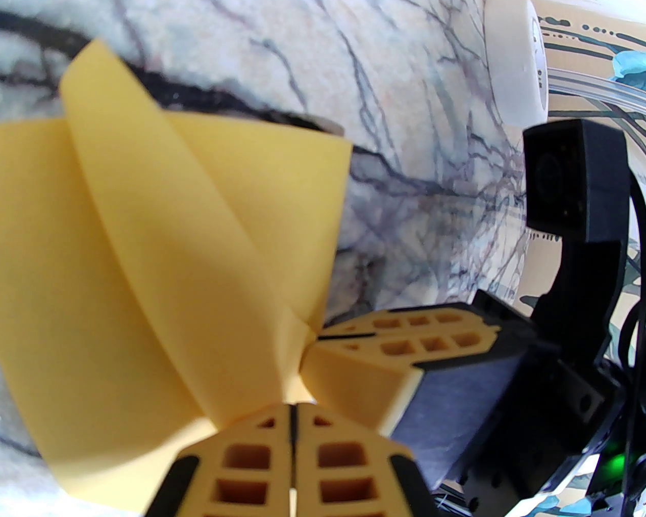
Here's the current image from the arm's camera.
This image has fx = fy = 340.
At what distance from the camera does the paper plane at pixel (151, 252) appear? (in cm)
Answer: Approximately 5.9 cm.
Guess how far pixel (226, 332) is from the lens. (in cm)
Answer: Approximately 7.8 cm.
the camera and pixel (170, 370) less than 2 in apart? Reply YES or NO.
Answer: NO.
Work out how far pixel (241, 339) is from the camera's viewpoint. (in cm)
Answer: Approximately 8.2 cm.
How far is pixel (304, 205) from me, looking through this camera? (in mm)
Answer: Approximately 92 mm.
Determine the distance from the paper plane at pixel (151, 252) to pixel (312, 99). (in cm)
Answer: Approximately 5.8 cm.
